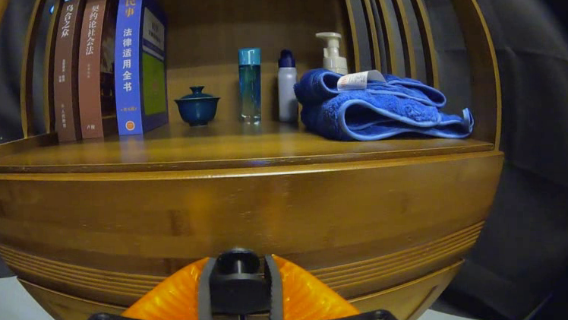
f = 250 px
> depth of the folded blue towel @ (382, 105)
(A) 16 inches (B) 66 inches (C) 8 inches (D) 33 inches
C
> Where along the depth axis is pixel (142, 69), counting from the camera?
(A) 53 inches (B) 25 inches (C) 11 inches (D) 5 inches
C
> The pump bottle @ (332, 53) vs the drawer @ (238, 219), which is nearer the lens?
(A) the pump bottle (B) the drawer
B
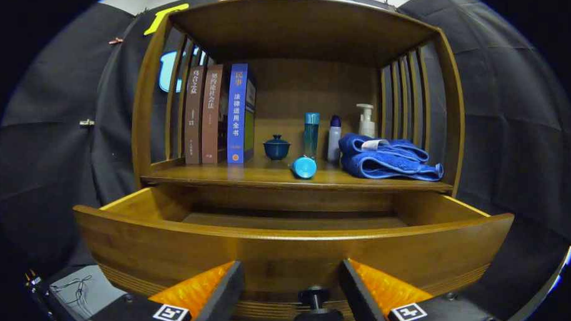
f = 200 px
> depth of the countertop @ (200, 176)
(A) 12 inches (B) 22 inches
A
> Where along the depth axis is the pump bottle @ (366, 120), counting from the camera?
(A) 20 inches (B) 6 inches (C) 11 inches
A
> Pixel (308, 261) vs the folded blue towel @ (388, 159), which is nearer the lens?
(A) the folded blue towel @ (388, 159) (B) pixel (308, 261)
B
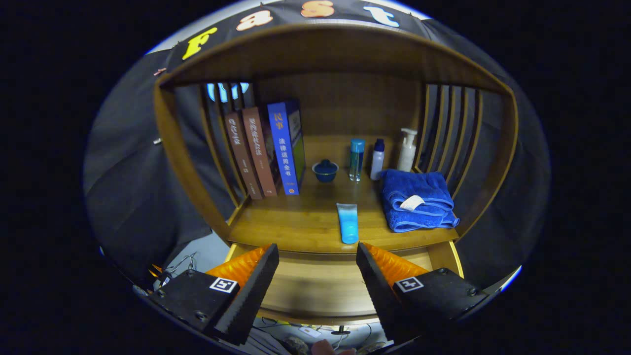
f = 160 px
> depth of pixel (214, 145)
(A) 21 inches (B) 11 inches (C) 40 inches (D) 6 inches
B
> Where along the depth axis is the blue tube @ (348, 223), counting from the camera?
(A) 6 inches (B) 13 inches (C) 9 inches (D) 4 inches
B
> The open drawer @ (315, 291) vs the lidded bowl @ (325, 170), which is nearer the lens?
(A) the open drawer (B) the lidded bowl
A
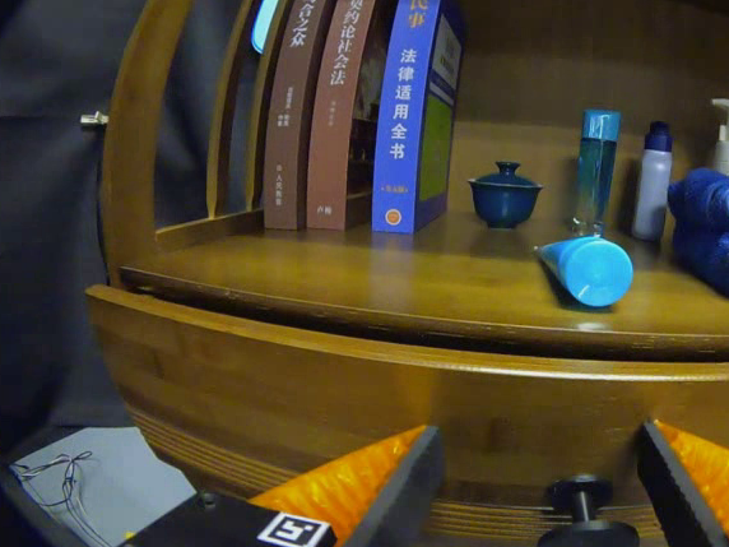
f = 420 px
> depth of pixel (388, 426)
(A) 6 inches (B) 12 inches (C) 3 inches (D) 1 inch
A
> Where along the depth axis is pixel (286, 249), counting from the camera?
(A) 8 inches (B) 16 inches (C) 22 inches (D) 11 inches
D
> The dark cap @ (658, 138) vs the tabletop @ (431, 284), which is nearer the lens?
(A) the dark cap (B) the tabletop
B
